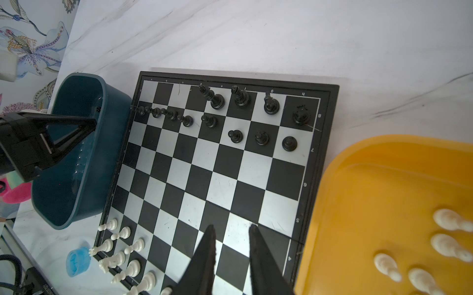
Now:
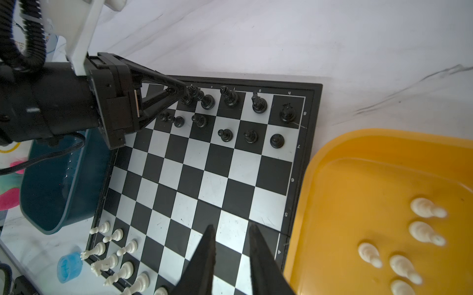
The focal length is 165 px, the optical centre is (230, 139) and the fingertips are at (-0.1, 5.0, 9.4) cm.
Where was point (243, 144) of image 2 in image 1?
[253, 145]
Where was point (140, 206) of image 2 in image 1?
[148, 205]
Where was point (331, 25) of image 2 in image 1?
[349, 23]
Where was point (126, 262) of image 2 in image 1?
[133, 260]
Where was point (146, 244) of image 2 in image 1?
[153, 243]
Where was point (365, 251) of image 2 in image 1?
[382, 262]
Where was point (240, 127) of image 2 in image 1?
[250, 128]
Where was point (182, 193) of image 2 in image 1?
[190, 194]
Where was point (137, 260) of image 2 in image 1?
[144, 259]
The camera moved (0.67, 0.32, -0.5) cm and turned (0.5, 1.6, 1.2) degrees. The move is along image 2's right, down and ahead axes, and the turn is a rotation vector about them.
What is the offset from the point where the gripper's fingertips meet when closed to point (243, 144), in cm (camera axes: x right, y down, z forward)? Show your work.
Match in image 1: (253, 145)
Lens distortion: small
With the camera's turn undone = (253, 145) rotated by (-0.5, -1.6, -1.2) degrees = (248, 146)
Disparity in x = 248 - 243 = 5 px, too small to triangulate
Depth ~ 20.7 cm
Right of the camera = (x - centre x) * depth / focal length = (243 - 230) * 20.7 / 165 = 1.6 cm
Down from the camera = (y - centre y) * depth / focal length = (144 - 139) * 20.7 / 165 = 0.6 cm
From the fingertips = (right, down, depth) - fingertips = (1.6, 0.6, 20.7) - (-0.1, 5.0, 9.4) = (1.7, -4.4, 11.3) cm
Would the fingertips close on that exact spot? no
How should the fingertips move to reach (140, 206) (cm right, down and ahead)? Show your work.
Match in image 1: (148, 205)
Lens distortion: small
With the camera's turn undone = (148, 205) rotated by (-0.5, -1.6, -1.2) degrees = (143, 209)
Disparity in x = 143 - 140 = 3 px, too small to triangulate
Depth ~ 25.4 cm
Right of the camera ~ -13.8 cm
Down from the camera ~ 9.7 cm
From the fingertips = (right, down, depth) - fingertips = (-13.8, 9.7, 25.4) - (-0.1, 5.0, 9.4) = (-13.7, 4.7, 16.0) cm
Would the fingertips close on that exact spot? no
